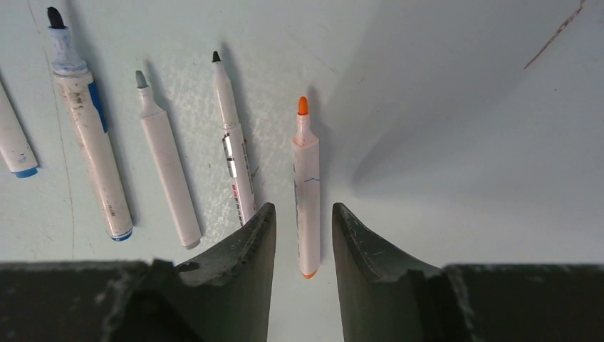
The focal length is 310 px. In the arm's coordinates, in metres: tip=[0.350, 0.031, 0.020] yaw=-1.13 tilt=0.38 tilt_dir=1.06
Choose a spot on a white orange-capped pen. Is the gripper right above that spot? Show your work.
White orange-capped pen: at (305, 142)
Spot straight below the gripper: (305, 201)
Offset right in the picture ~ 0.000 m
Offset up in the picture ~ 0.033 m
Picture right, in the arm's axes = (cos(yaw), sin(yaw)) = (cos(-1.13), sin(-1.13)) = (0.427, -0.904)
Picture up, in the arm's axes = (-sin(yaw), cos(yaw)) = (0.904, 0.427)
Move = offset right * picture right + offset up * picture up = 0.000 * (0.427, -0.904) + 0.033 * (0.904, 0.427) = (0.030, 0.014) m
New position = tip + move = (0.350, 0.031) + (0.030, 0.014) = (0.380, 0.045) m
Length of the move = sqrt(0.030**2 + 0.014**2) = 0.033 m
Lined up (within 0.02 m)? 0.033 >= 0.02, so no
